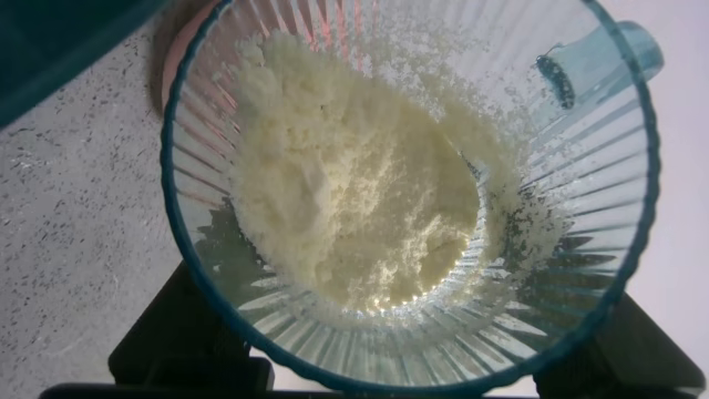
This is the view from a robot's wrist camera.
[request] How far into the scene is the spot at (22, 150), counting from the camera?
A: 283 millimeters
B: 487 millimeters
C: 165 millimeters
[reply] C
[request] Compute the depth of the spot at (708, 122) in camera coordinates.
A: 415 millimeters
B: 882 millimeters
[reply] A
[request] In the actual world, the spot at (78, 242) is how far from the spot at (136, 249)?
A: 41 millimeters
B: 77 millimeters
C: 22 millimeters
[reply] B
[request] How far away does the spot at (136, 249) sit from the point where this was shot?
A: 649 millimeters
B: 446 millimeters
C: 307 millimeters
D: 944 millimeters
[reply] C
